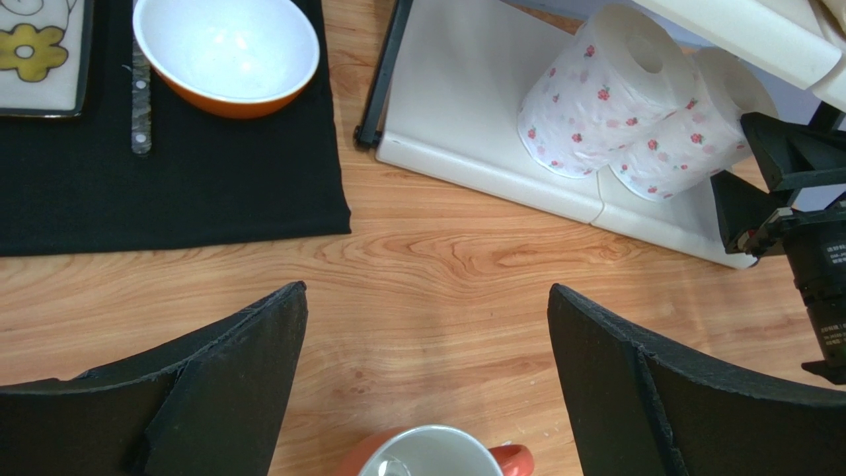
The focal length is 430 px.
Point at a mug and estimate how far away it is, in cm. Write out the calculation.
Pixel: (430, 450)
Endpoints: (351, 450), (528, 450)
Span in the image = 528 − 351 = 177 px
Actual span ≈ 9.8 cm
Distance from the camera = focal length × actual span ÷ span in the image = 430 × 9.8 ÷ 177 = 23.8 cm
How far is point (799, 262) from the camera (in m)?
0.347
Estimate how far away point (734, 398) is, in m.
0.060
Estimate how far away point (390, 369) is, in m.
0.313
